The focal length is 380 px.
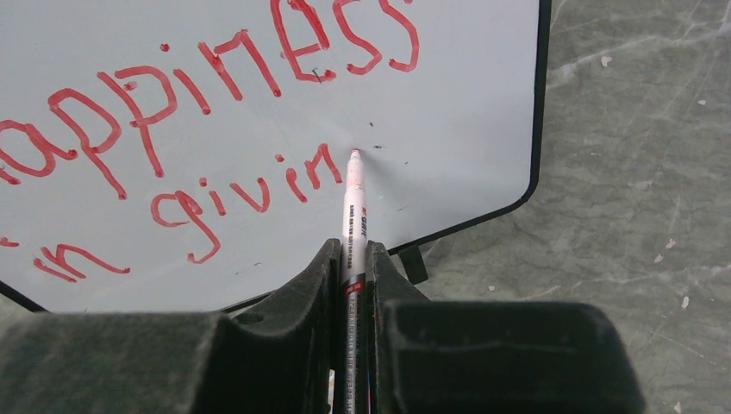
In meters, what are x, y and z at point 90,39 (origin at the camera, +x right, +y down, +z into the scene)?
(-0.103, -0.060, 0.135)

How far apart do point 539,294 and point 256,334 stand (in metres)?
0.250

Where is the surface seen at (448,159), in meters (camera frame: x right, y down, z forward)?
(0.040, -0.024, 0.198)

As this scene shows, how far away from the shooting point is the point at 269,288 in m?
0.234

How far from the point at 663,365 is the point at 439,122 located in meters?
0.220

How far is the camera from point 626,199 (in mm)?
267

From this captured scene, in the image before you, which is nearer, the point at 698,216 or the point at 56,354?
the point at 56,354

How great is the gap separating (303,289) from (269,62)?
0.323ft

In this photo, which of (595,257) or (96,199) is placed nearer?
(96,199)

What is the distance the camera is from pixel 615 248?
259 millimetres

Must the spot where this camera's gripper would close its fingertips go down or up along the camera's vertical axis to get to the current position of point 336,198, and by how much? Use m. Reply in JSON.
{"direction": "up", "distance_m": 0.022}

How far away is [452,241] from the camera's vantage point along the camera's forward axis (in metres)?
0.266

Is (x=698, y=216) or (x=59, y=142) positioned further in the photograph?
(x=698, y=216)

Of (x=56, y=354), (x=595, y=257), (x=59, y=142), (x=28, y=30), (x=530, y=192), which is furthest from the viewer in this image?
(x=595, y=257)

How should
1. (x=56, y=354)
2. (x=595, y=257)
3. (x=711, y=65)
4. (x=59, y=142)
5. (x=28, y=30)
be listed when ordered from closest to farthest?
(x=56, y=354)
(x=28, y=30)
(x=59, y=142)
(x=595, y=257)
(x=711, y=65)

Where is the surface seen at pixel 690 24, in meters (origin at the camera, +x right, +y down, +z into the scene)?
(0.257, -0.145, 0.298)

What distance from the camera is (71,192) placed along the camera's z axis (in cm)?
16.9

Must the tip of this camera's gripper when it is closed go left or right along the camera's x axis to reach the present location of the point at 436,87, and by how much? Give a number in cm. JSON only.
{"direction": "right", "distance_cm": 3.5}

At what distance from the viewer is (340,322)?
118mm

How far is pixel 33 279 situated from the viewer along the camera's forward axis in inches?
7.63

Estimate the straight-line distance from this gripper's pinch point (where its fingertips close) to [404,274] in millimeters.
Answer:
114

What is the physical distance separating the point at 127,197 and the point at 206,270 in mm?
60

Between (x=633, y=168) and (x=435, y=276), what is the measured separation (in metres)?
0.167

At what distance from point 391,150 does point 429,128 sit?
0.84 inches

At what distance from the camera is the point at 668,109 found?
0.925ft

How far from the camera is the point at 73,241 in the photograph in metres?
0.185

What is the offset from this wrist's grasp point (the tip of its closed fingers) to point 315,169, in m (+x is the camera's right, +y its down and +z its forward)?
(-0.023, -0.036, 0.037)
